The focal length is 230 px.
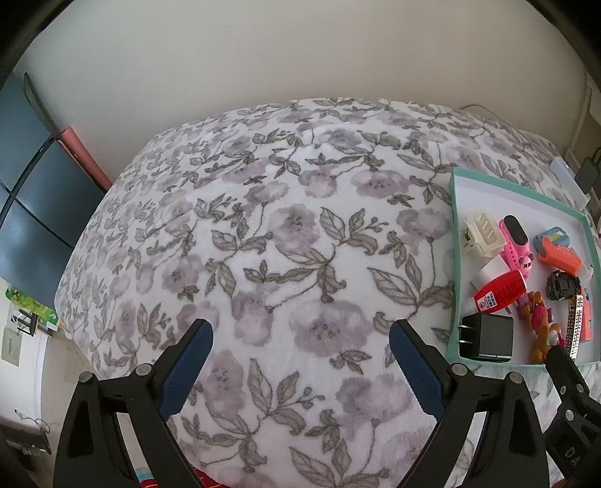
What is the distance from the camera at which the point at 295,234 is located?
276mm

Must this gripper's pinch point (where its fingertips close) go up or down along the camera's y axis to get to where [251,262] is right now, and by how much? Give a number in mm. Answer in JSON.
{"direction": "up", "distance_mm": 30}

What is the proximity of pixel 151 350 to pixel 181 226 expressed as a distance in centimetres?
19.6

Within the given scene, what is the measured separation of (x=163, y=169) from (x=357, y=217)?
1.597ft

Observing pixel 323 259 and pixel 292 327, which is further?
pixel 323 259

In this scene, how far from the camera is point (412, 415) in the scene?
15.3 centimetres

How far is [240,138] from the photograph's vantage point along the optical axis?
1.419ft

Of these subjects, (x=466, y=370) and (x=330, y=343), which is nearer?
(x=466, y=370)

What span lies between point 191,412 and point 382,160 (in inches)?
16.25

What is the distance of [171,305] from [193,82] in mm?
650

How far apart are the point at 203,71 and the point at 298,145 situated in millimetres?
444

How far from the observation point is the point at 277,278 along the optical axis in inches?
9.96

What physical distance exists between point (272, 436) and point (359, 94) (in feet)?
2.092

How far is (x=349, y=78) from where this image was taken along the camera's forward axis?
0.406 metres

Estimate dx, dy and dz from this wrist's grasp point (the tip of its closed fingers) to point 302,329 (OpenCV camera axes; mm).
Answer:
(3, 36, 89)

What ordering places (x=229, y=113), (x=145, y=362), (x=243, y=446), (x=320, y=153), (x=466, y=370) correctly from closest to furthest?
(x=466, y=370)
(x=243, y=446)
(x=145, y=362)
(x=320, y=153)
(x=229, y=113)

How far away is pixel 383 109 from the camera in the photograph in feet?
1.238

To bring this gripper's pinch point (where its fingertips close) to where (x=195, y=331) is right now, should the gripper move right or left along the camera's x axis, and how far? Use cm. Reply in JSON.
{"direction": "left", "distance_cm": 4.7}

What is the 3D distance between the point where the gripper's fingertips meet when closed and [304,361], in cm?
9.7

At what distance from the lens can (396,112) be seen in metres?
0.365

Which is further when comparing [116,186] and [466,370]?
[116,186]

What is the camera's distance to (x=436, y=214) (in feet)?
0.798

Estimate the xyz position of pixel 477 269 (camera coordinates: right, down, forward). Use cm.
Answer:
(19.4, 1.3, 19.7)

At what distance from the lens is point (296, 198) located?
0.996ft

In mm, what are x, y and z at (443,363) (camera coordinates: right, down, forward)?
(55, 40, 69)

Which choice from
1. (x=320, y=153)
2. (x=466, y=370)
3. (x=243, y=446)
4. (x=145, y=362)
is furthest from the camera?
(x=320, y=153)

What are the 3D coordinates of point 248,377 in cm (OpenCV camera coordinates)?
(-5.2, 12.0, 20.6)
